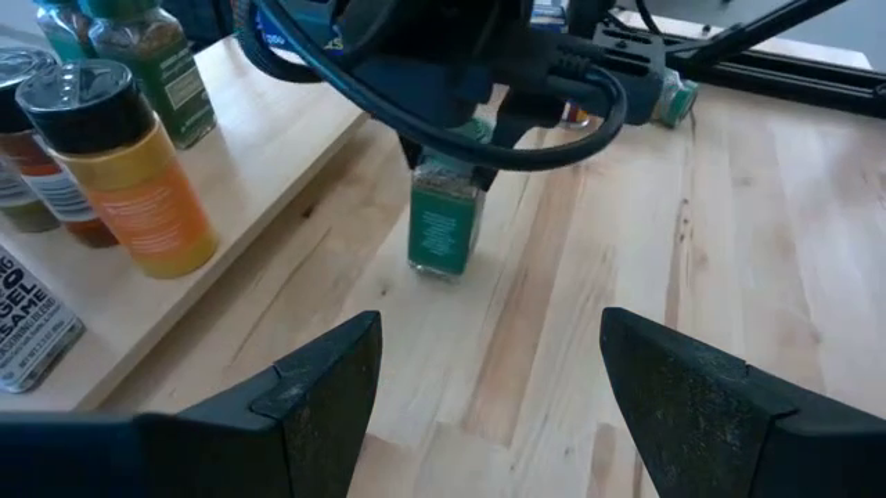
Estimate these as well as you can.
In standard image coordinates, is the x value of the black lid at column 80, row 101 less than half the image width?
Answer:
Yes
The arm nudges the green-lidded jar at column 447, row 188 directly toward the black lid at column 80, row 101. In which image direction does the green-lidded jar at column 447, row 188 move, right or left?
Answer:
Left
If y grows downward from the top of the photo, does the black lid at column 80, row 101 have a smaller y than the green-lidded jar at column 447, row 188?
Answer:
Yes
